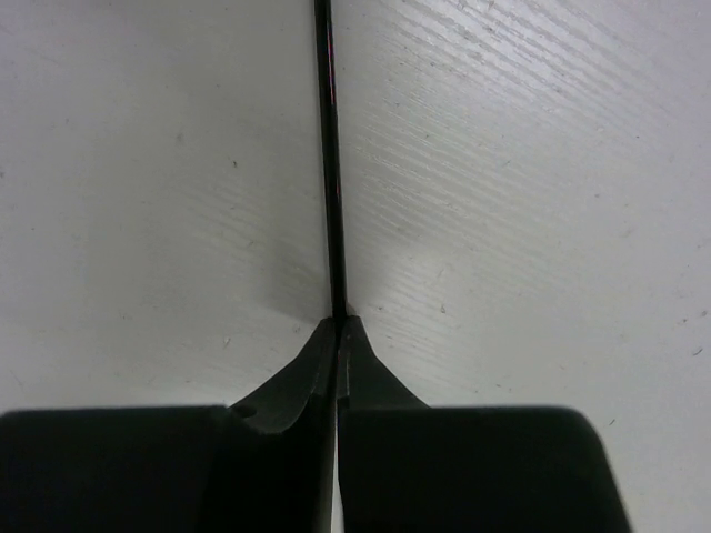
### How much depth separates the point at (547, 106) from the point at (566, 380)?
5 cm.

### So how far away from us is the point at (98, 98) in this picture?
11 cm.

### What's the camera depth reading for the point at (439, 72)?
11 cm.

### What distance separates the point at (224, 30) from the camera?
10 cm.

